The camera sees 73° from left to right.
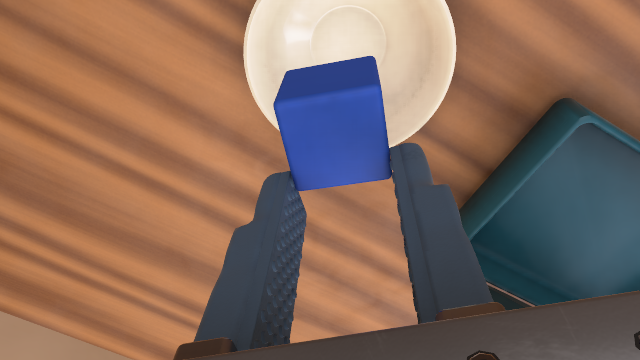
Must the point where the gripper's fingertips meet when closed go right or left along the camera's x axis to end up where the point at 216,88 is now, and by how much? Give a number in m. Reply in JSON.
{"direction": "left", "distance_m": 0.077}

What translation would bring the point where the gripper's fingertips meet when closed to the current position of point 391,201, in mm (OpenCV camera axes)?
(44, 15, 168)

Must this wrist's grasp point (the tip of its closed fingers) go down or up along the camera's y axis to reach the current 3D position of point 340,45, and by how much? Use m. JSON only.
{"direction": "up", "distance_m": 0.081}

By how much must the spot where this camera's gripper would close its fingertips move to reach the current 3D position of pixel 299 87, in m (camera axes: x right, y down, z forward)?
(-0.016, -0.031, -0.012)

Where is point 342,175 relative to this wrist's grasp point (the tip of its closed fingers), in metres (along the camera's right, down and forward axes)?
(-0.002, -0.002, -0.008)

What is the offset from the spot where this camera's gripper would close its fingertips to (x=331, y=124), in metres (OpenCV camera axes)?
(-0.006, -0.018, -0.017)

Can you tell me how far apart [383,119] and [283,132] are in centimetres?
3.2

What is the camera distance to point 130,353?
0.431 meters

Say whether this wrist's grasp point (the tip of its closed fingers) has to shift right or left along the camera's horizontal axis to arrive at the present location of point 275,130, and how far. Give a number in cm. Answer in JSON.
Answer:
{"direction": "left", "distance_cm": 4.0}

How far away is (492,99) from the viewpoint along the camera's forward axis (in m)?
0.278

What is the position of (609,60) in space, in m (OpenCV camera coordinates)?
(0.174, -0.072, 0.262)

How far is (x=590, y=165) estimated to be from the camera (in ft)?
0.963

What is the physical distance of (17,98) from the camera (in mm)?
296

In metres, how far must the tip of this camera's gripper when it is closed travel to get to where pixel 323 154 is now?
0.017

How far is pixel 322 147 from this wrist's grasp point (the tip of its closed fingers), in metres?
0.019

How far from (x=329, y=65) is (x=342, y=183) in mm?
43

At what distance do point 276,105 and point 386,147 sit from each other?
3.8 centimetres

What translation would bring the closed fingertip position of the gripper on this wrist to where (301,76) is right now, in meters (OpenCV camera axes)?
(-0.016, -0.037, -0.003)

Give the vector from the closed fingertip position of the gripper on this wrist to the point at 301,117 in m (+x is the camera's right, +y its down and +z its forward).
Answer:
(-0.015, -0.020, -0.018)

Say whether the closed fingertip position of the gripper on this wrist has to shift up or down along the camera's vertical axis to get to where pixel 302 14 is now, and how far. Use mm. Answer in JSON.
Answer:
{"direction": "up", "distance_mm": 95}
